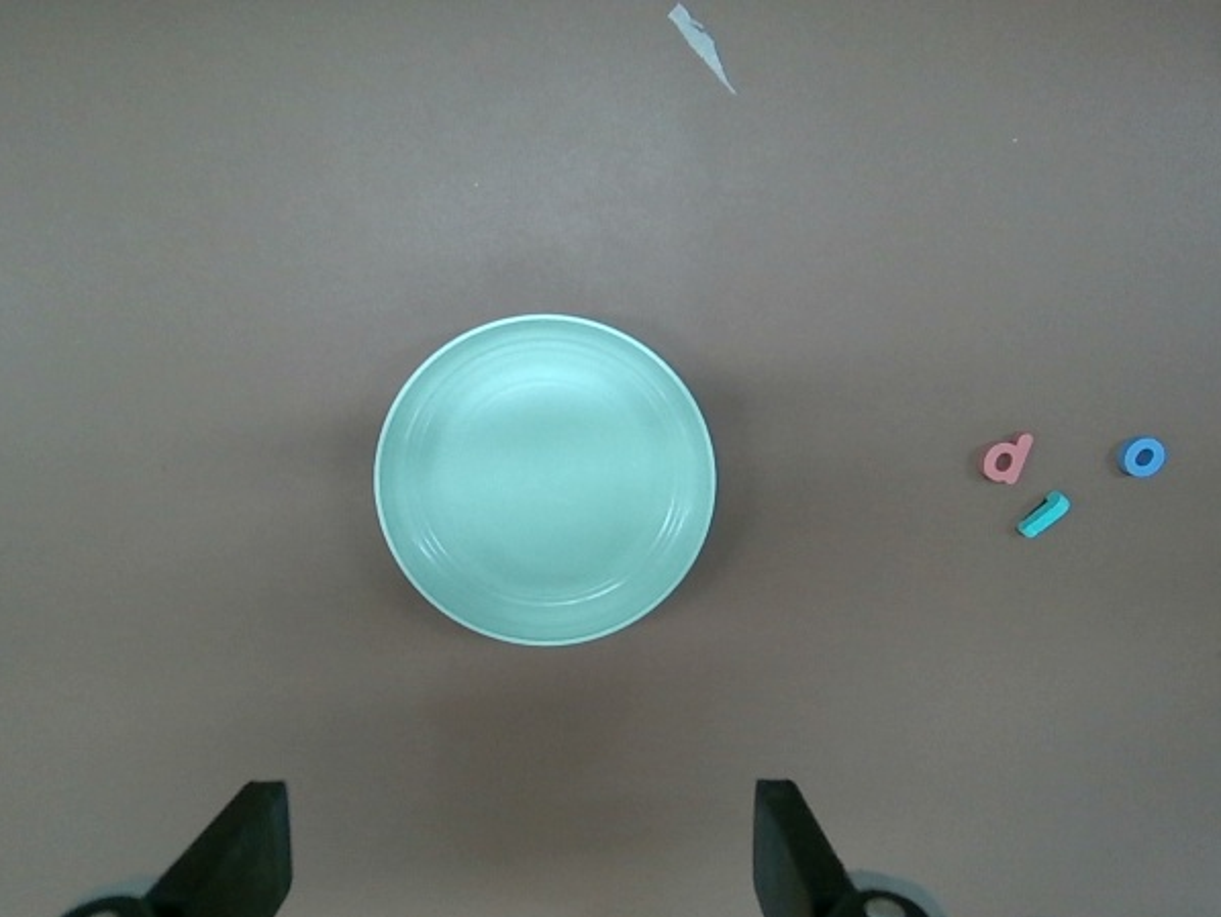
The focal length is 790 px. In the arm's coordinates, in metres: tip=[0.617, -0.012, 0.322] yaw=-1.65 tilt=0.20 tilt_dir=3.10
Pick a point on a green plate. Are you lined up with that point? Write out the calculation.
Green plate: pixel (548, 489)
Where the gripper would land: (551, 452)
Gap right in the picture ≈ -0.002 m
Gap up in the picture ≈ -0.022 m
Picture right, in the arm's axes = (cos(yaw), sin(yaw)) = (cos(-1.65), sin(-1.65)) = (-0.079, -0.997)
Picture up, in the arm's axes = (-sin(yaw), cos(yaw)) = (0.997, -0.079)
Move = gap right × picture right + gap up × picture up = -0.002 × (-0.079, -0.997) + (-0.022) × (0.997, -0.079) = (-0.022, 0.004) m
New position = tip + move = (0.617, -0.012) + (-0.022, 0.004) = (0.595, -0.008) m
Distance to move = √((-0.022)² + 0.004²) = 0.022 m
Lined up (within 0.02 m)? 0.022 ≥ 0.02, so no
